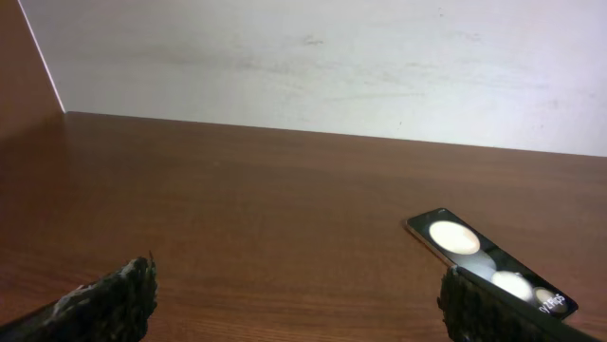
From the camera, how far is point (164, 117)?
0.643 m

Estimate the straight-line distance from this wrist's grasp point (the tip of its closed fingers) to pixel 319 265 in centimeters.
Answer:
23.9

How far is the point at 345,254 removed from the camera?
341 millimetres

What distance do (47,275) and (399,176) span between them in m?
0.460

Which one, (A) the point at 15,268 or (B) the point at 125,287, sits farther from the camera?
(A) the point at 15,268

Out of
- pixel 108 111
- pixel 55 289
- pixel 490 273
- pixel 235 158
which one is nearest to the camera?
pixel 55 289

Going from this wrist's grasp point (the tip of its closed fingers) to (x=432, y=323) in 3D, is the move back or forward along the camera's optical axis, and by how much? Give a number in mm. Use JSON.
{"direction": "forward", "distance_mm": 178}

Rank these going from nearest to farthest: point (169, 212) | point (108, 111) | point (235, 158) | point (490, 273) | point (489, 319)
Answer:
point (489, 319)
point (490, 273)
point (169, 212)
point (235, 158)
point (108, 111)

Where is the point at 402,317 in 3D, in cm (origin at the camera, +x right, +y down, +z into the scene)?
(8.9, 13.1, 27.6)

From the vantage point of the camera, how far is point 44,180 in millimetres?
429

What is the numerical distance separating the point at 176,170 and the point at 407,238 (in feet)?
1.135

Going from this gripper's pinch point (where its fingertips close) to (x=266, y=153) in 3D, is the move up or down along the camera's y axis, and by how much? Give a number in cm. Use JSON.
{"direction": "up", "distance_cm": 6.6}

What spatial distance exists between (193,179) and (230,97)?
0.222 metres

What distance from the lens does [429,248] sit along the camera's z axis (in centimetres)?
35.5

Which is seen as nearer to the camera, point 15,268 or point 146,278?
point 146,278

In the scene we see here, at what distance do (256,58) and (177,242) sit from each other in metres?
0.370

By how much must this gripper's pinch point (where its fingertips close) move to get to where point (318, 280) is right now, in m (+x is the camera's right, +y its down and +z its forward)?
(0.015, 0.075, 0.212)

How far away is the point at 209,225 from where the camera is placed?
36.9 centimetres

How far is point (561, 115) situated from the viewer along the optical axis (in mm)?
571

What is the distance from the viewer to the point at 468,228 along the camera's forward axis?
1.243 ft

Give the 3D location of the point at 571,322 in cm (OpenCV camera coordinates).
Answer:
(24.6, 13.8, 28.0)

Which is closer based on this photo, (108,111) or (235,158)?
(235,158)

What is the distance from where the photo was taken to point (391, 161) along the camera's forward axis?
0.538 m

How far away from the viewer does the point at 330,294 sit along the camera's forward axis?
29.4 cm

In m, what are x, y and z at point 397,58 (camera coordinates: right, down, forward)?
(0.167, -0.202, 0.546)

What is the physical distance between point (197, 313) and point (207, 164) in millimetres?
269

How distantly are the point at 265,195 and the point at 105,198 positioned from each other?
0.209 metres
